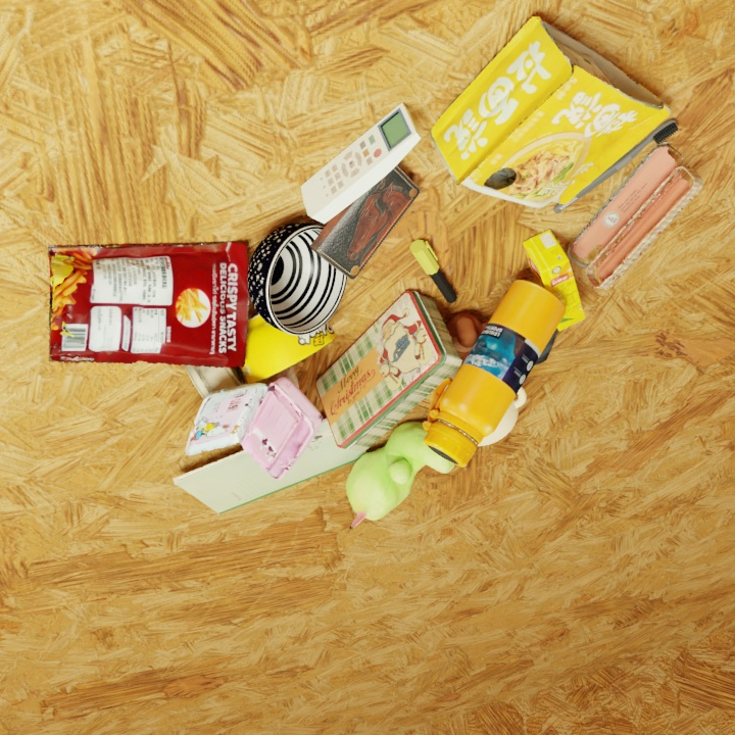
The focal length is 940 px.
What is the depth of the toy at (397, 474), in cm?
140.3
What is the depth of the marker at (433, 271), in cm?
113.5
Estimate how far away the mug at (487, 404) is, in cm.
130.6
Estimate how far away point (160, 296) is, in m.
0.950
